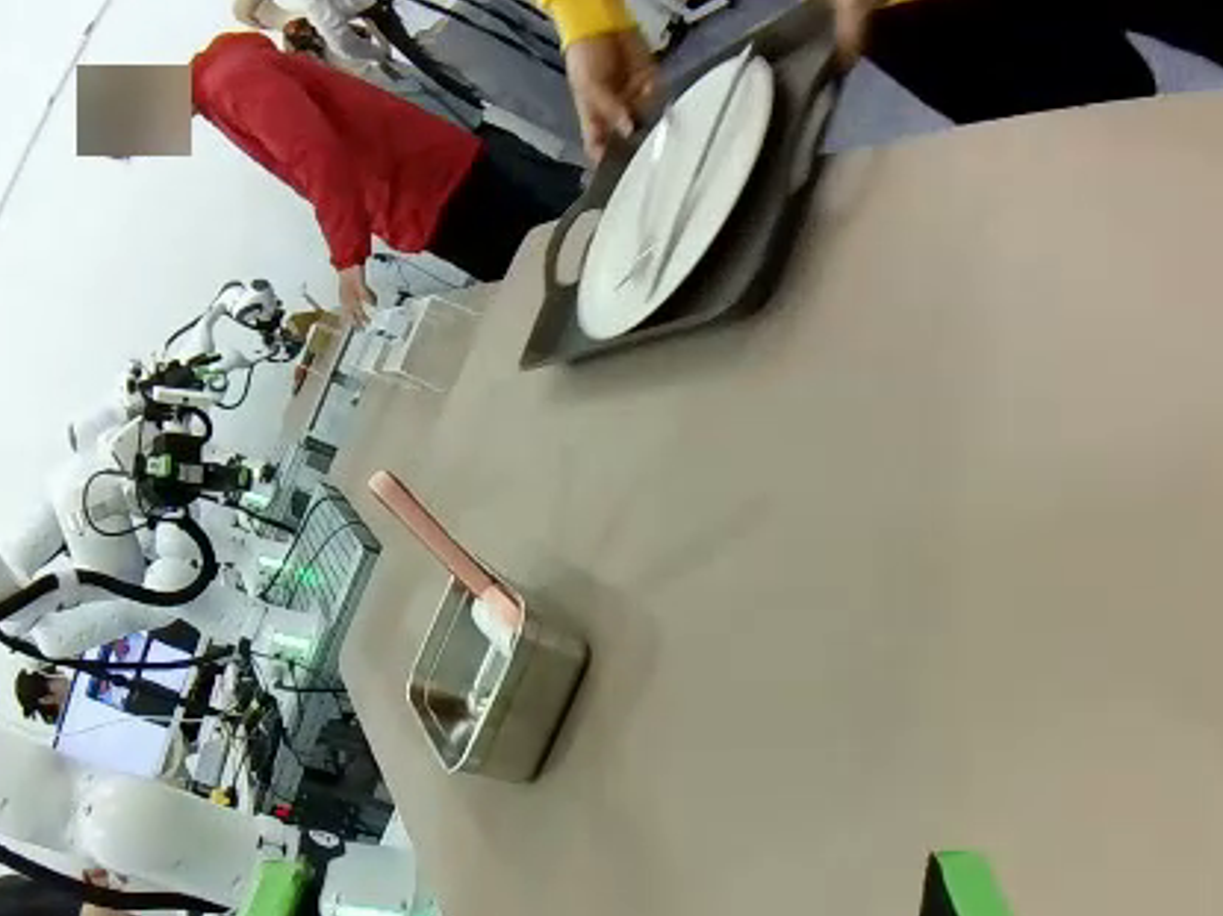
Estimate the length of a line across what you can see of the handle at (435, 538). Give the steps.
True span ≈ 11.1 cm
Edge pixels: (373, 474), (488, 593)
Span in the image = √((488 − 373)² + (593 − 474)²) = 165 px
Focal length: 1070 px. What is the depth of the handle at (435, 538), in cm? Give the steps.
Depth = focal length × true span ÷ span in the image = 1070 × 11.1 ÷ 165 = 72.0 cm
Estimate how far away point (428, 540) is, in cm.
70.7
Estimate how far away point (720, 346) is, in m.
0.69
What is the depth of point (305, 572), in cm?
256.2
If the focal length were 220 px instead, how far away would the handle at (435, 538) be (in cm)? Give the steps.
Depth = focal length × true span ÷ span in the image = 220 × 11.1 ÷ 165 = 14.8 cm
